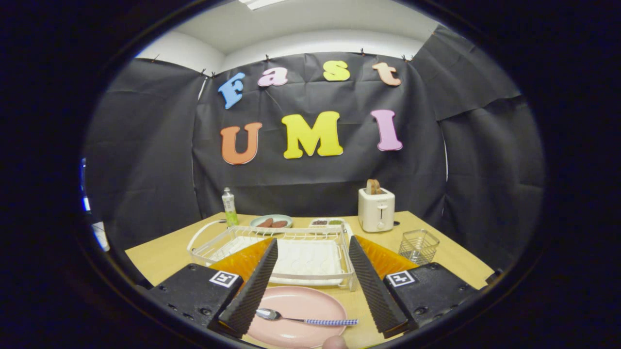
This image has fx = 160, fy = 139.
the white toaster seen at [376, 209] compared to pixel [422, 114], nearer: white toaster seen at [376, 209]
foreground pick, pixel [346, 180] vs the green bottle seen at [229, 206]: green bottle seen at [229, 206]
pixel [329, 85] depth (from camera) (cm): 84.4
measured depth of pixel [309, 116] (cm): 86.5
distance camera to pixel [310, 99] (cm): 85.9
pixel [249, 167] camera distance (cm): 89.0
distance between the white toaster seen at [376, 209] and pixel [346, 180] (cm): 34.5
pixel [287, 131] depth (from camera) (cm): 87.3
